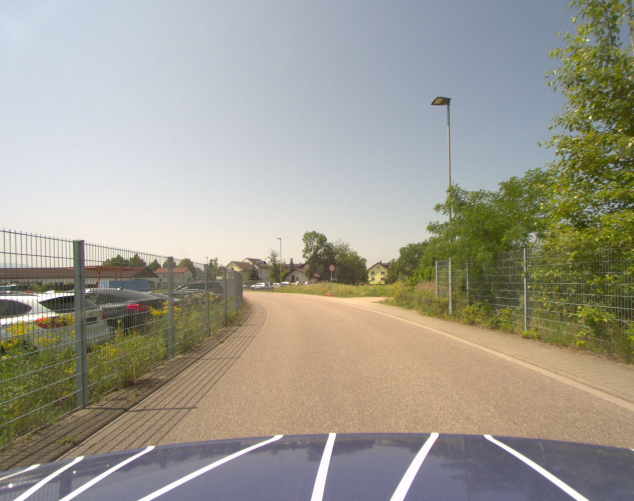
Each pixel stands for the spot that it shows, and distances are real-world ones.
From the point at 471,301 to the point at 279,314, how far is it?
368 inches

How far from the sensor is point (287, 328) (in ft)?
34.7

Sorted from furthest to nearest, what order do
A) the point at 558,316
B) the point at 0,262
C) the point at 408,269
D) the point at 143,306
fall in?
the point at 408,269
the point at 558,316
the point at 143,306
the point at 0,262

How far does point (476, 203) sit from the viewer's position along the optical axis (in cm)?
863

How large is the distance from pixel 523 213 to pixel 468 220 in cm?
186

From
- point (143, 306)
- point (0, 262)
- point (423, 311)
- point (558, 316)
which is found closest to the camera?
point (0, 262)

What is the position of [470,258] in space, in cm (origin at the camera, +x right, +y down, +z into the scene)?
(466, 26, 894)

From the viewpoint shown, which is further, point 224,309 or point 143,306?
point 224,309

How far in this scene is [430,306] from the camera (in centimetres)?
1187

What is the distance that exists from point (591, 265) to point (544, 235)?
2.66m

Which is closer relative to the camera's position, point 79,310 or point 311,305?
point 79,310

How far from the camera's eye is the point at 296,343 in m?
7.94

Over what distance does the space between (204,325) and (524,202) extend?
9.90 metres

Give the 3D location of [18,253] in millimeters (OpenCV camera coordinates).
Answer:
(-2948, 55, 3179)

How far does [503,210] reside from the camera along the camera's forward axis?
8309 millimetres

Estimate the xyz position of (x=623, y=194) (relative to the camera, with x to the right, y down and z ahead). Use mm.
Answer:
(5781, -1037, 5530)

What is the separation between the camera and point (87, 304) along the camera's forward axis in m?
4.02

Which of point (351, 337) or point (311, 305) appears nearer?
point (351, 337)

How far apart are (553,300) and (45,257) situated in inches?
336

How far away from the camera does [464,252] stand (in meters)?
10.1

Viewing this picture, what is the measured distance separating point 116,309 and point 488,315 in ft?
28.4

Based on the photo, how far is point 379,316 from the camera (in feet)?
41.9

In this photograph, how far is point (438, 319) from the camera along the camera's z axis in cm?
1019
